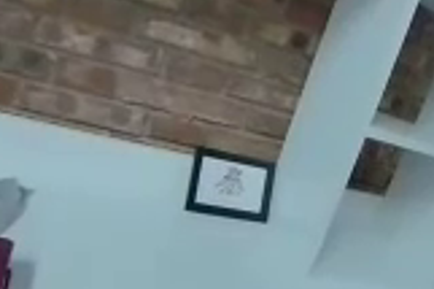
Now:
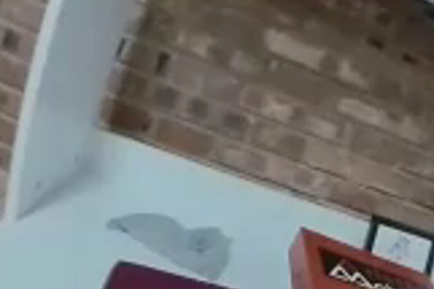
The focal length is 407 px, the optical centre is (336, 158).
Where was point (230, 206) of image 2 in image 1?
[36, 155]
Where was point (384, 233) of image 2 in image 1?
[210, 166]
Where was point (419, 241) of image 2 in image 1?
[253, 171]
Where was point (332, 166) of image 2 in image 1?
[149, 98]
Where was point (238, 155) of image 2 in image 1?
[44, 97]
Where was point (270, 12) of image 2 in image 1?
out of view
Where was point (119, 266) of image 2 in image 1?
out of view
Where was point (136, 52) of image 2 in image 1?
out of view
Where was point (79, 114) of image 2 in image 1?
out of view
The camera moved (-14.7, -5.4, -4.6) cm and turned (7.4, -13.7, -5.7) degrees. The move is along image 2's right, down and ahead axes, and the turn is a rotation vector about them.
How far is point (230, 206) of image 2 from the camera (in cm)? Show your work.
Same point in image 1: (36, 155)
Lens distortion: too large to triangulate
Estimated depth ≈ 71.6 cm
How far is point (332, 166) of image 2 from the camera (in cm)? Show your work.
Same point in image 1: (149, 98)
Lens distortion: too large to triangulate
Estimated depth ≈ 82.0 cm
